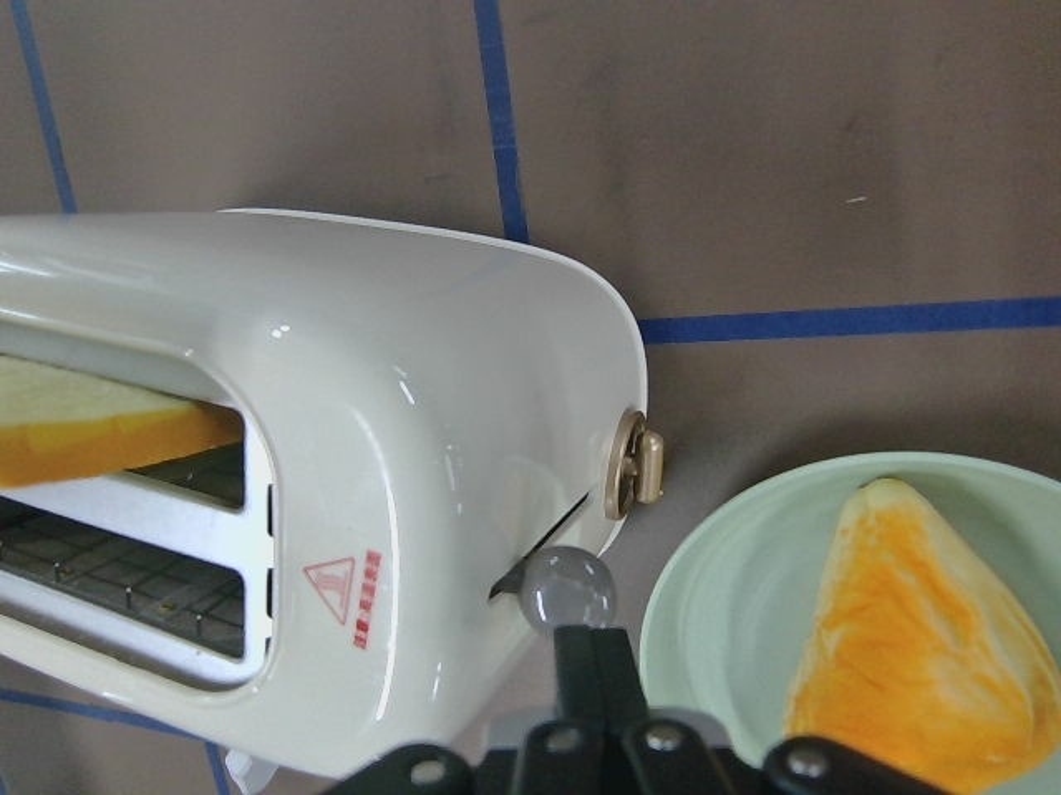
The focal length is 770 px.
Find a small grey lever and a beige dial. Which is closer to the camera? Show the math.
Small grey lever: pixel (569, 588), depth ≈ 17.3 cm
Beige dial: pixel (634, 466), depth ≈ 26.3 cm
Compare the depths: 17.3 < 26.3
Closer: small grey lever
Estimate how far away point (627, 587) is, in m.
0.336
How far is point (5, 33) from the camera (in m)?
0.377
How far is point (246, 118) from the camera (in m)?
0.341
